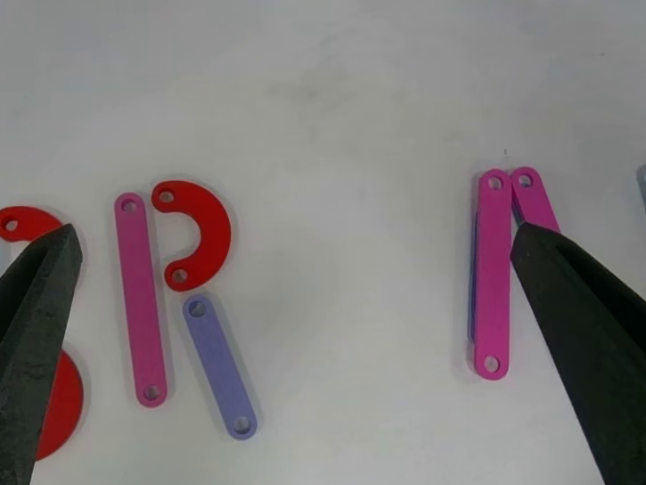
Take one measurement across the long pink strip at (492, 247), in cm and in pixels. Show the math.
Actual size ≈ 13.1 cm
Edge pixels: (490, 379), (494, 169)
Size in the image = √((494 - 490)² + (379 - 169)²) = 210 px
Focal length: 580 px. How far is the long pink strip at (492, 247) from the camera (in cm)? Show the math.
Distance from the camera = focal length × actual size / size in the image = 580 × 13.1 / 210 = 36.2 cm
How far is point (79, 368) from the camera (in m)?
0.335
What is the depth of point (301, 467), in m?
0.327
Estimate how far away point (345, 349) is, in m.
0.343
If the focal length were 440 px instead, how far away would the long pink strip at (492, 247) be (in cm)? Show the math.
Distance from the camera = focal length × actual size / size in the image = 440 × 13.1 / 210 = 27.4 cm
